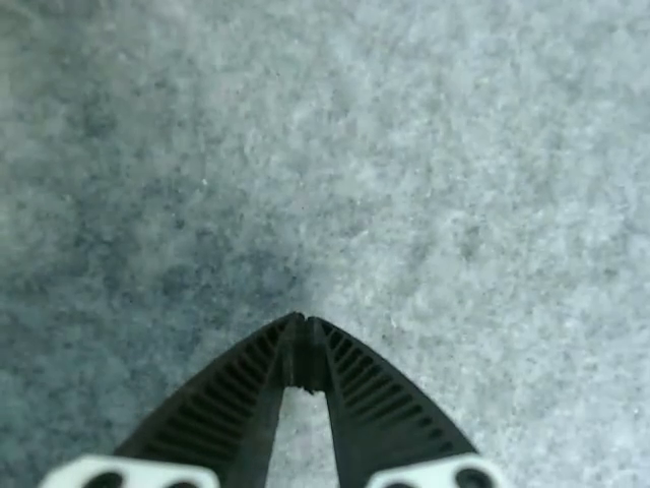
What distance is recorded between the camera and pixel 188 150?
12.3 centimetres

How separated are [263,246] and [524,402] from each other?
0.276ft

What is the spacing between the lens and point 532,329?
12.9 centimetres

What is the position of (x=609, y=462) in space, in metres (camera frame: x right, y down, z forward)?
(0.077, 0.062, 0.129)

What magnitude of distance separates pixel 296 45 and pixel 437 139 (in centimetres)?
4.7

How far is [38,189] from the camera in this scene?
0.392 feet

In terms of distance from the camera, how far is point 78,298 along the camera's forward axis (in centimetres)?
12.0

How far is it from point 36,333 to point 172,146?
0.196 feet

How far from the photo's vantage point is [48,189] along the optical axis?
12.0cm

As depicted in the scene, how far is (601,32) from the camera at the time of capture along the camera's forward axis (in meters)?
0.134

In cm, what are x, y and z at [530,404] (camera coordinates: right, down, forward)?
(5.4, 4.4, 12.8)

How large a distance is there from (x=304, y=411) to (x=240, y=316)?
0.101 ft

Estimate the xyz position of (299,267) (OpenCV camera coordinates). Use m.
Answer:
(-0.010, 0.006, 0.124)

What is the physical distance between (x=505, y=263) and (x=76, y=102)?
4.88 inches

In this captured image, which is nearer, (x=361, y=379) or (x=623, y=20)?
(x=361, y=379)

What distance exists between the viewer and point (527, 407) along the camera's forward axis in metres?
0.128

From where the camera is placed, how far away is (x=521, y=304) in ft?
0.424

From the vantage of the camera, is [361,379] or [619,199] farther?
[619,199]

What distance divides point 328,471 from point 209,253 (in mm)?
66

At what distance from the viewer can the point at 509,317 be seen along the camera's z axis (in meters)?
0.129
